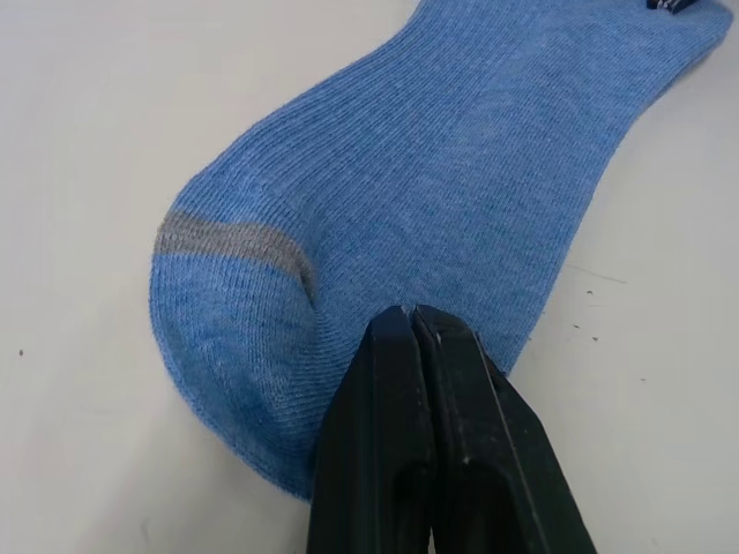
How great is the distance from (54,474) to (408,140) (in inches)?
4.34

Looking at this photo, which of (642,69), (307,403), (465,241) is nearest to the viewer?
(307,403)

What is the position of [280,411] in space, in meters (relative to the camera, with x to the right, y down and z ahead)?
(-0.015, 0.024, 0.080)

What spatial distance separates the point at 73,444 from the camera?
0.311 feet

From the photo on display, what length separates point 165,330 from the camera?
0.273 feet

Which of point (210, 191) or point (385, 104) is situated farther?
point (385, 104)

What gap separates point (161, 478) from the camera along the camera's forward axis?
0.090m

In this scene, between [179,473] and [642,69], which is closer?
[179,473]

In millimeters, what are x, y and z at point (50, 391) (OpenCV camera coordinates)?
(-71, 26, 101)

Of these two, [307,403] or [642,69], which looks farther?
[642,69]

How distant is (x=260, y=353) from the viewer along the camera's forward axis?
8.0 cm

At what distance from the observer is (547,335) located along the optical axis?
100mm

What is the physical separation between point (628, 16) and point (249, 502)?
17.5cm

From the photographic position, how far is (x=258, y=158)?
0.102m

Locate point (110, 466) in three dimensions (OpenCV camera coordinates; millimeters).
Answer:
(-52, 39, 92)

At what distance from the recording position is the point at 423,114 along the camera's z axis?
0.410 feet

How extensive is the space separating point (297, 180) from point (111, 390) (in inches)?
2.44

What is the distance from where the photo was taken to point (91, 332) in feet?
0.352

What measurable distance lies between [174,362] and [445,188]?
7.3 centimetres

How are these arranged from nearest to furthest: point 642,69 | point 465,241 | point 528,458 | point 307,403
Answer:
1. point 528,458
2. point 307,403
3. point 465,241
4. point 642,69

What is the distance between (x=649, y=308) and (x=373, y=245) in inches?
2.58

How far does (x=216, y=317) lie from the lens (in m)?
0.080

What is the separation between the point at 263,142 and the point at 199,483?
0.241 ft
